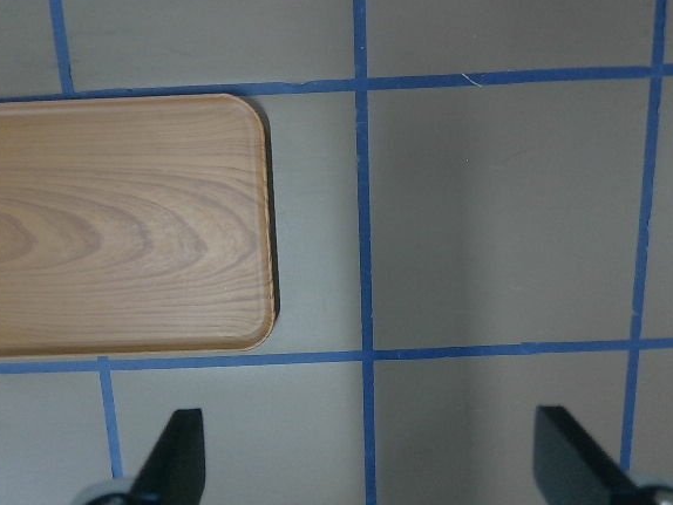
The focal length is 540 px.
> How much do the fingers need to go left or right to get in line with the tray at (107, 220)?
Left by 8.0 in
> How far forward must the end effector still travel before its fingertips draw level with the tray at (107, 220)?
Around 12.4 in
